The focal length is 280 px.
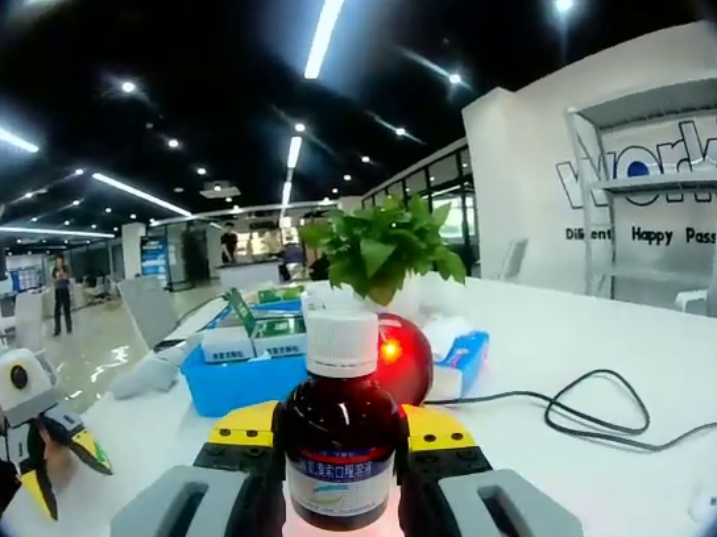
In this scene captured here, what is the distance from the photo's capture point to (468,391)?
314 mm

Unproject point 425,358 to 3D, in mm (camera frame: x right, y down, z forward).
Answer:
(53, 72, 210)

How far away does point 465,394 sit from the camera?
305 millimetres

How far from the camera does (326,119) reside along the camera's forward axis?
3.507 m

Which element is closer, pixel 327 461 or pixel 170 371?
pixel 327 461

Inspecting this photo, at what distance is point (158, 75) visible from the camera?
183.6 centimetres

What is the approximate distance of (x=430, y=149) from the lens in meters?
4.517

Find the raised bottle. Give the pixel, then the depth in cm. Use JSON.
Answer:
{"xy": [342, 446], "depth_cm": 8.0}

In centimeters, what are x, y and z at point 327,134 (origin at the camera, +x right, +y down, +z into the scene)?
(-47.1, -209.1, 399.0)

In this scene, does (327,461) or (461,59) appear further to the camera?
(461,59)

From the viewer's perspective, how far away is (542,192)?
2.271 meters

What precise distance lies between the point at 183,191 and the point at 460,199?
5545 mm

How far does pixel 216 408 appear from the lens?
28.5cm

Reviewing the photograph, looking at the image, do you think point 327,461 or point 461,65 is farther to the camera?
point 461,65

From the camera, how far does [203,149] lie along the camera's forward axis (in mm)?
3838

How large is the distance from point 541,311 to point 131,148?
5.352 metres

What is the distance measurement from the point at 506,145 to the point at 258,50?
2746 millimetres

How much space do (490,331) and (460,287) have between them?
0.512 metres
